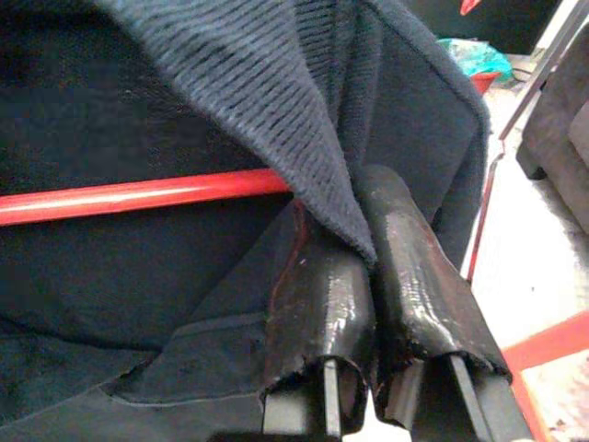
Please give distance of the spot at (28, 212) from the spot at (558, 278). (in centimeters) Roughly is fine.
~116 centimeters
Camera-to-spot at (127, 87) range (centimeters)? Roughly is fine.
~10 centimeters
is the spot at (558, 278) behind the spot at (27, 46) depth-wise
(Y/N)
Y
